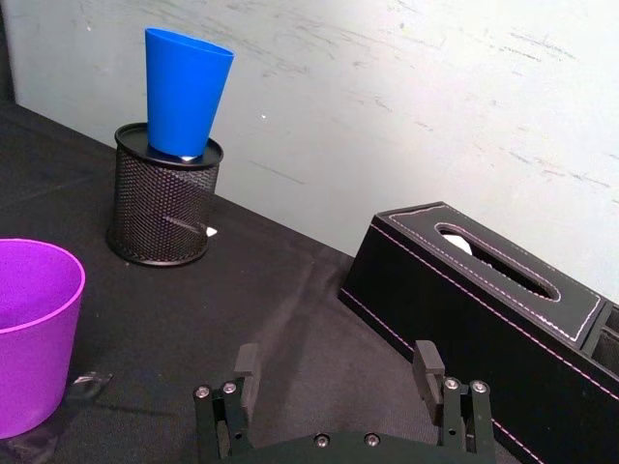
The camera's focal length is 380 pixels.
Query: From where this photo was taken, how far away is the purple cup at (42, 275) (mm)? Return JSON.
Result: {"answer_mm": 190}
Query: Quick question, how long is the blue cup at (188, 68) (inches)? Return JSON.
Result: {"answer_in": 3.6}
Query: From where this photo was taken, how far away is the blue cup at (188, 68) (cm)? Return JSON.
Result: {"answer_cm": 25.7}
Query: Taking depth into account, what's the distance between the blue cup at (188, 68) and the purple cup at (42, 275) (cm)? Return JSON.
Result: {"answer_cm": 15.9}
